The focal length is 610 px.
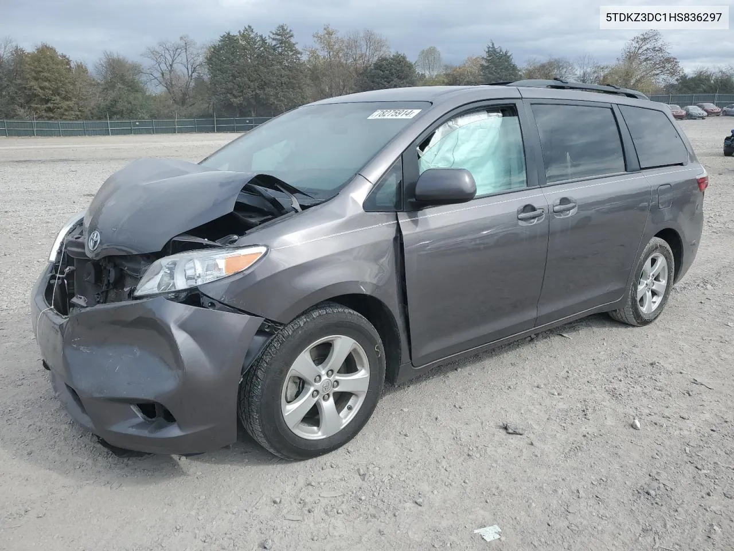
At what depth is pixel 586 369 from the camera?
13.9 feet

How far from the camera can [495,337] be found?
3.86 m

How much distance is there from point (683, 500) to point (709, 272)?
15.0ft

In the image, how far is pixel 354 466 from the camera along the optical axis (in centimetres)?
306

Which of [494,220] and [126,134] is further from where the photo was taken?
[126,134]

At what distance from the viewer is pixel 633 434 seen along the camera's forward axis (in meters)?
3.37

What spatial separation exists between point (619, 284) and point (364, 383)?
246cm

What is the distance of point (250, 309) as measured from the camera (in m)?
2.70

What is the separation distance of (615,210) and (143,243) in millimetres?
3189

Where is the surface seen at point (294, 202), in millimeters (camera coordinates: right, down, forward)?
(-363, -363, 3070)

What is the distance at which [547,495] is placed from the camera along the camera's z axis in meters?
2.83

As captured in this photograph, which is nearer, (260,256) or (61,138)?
(260,256)

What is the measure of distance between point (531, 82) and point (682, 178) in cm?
163

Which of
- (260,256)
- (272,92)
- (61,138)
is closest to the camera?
(260,256)

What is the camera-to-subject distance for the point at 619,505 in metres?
2.75

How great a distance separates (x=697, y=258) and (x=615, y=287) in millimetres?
3394

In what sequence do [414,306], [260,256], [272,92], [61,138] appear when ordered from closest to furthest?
1. [260,256]
2. [414,306]
3. [61,138]
4. [272,92]

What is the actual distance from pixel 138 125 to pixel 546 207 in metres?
54.5

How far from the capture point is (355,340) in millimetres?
3078

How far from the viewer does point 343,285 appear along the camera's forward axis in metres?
2.98

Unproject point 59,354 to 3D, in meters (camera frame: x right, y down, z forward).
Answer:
(-1.45, 0.37, 2.90)

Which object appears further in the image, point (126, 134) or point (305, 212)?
point (126, 134)

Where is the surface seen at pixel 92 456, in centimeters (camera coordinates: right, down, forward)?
(-140, 92, 312)
